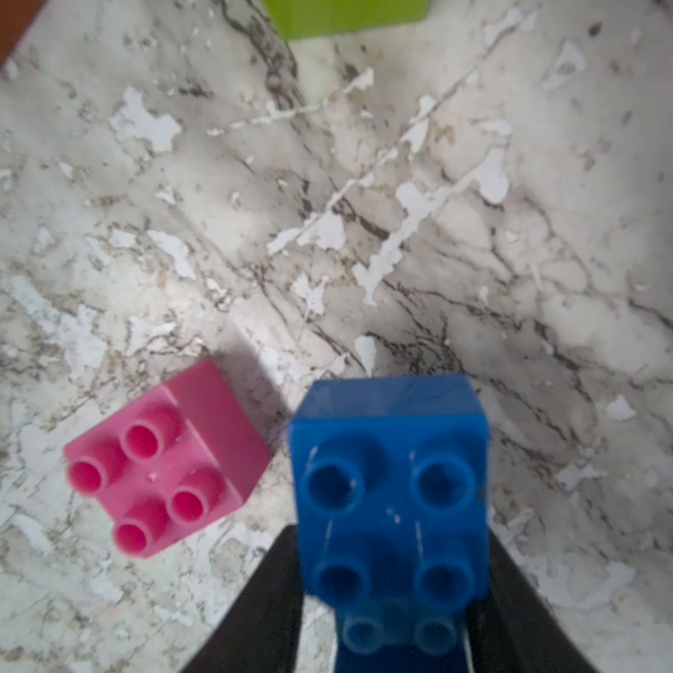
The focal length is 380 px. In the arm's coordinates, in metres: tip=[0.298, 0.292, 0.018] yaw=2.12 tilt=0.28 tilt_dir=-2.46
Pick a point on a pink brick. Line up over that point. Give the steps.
Pink brick: pixel (171, 464)
Spot straight below the gripper: (378, 518)
Gap right in the picture ≈ -0.046 m
Gap up in the picture ≈ 0.025 m
Picture right, in the arm's axes = (cos(yaw), sin(yaw)) = (cos(2.12), sin(2.12)) = (-0.522, 0.853)
Picture up, in the arm's axes = (-sin(yaw), cos(yaw)) = (-0.853, -0.522)
Move = gap right × picture right + gap up × picture up = -0.046 × (-0.522, 0.853) + 0.025 × (-0.853, -0.522) = (0.003, -0.052) m
Goal = tip + move = (0.298, 0.292) + (0.003, -0.052) = (0.301, 0.240) m
Distance to move = √(0.003² + (-0.052)²) = 0.052 m
Already lined up (within 0.02 m)? 0.052 ≥ 0.02, so no
